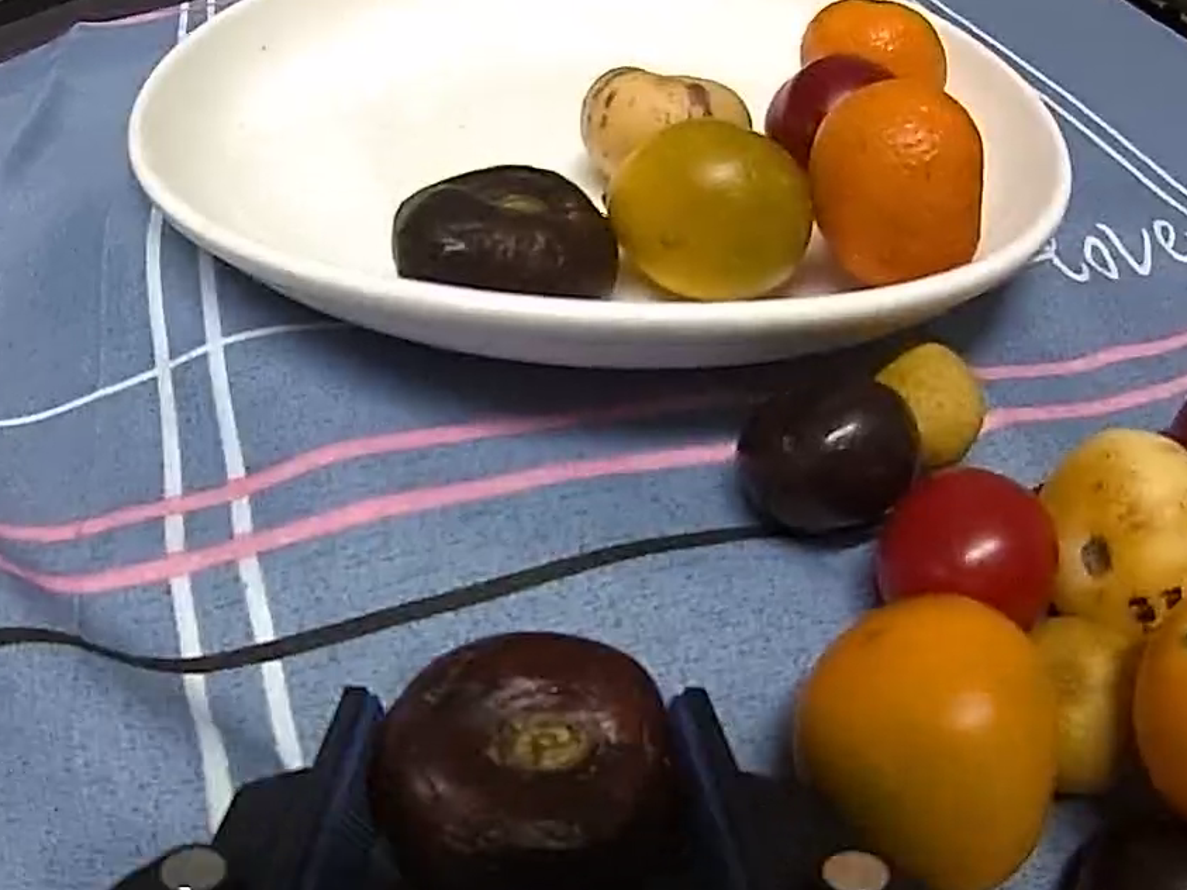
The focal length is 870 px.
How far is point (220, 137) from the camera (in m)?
0.22
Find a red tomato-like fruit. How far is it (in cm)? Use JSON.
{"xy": [966, 545], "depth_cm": 11.5}
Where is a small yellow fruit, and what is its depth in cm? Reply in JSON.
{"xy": [937, 400], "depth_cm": 14.3}
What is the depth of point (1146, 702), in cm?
9.1
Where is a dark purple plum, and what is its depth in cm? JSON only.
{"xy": [825, 458], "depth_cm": 13.0}
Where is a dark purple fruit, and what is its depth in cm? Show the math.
Location: (506, 233)
Edge pixels: (394, 217), (616, 239)
Size in pixels = sqrt((616 - 394)^2 + (239 - 217)^2) = 223 px
Actual size ≈ 4.3 cm
Distance from the camera = focal length * actual size / size in pixels = 870 * 4.3 / 223 = 16.8 cm
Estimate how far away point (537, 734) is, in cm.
10.4
